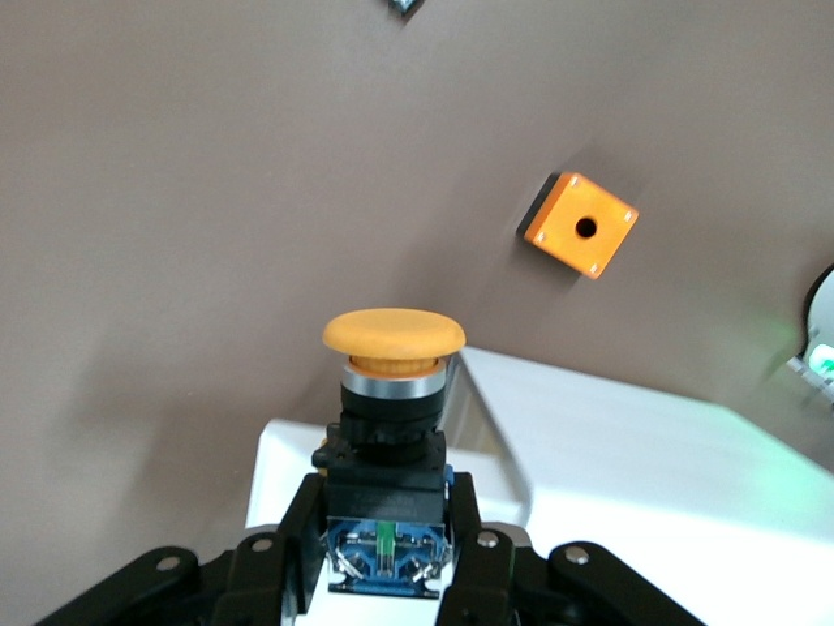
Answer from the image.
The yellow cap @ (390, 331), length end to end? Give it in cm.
3.9 cm
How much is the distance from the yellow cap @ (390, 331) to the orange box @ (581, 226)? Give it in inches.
15.4 in
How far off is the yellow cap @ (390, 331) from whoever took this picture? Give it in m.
0.139 m
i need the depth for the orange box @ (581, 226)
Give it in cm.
48.4 cm
